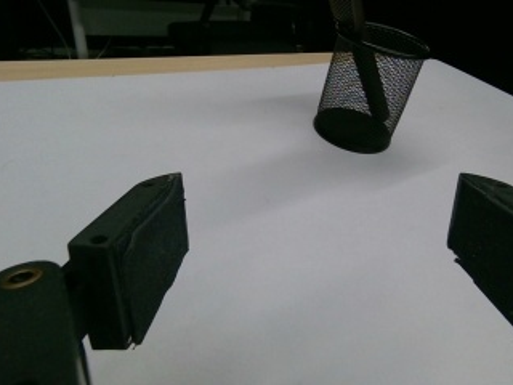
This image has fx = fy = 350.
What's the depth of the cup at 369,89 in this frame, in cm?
30.1 cm

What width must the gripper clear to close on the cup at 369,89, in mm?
78 mm

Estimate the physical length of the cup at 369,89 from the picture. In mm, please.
128 mm

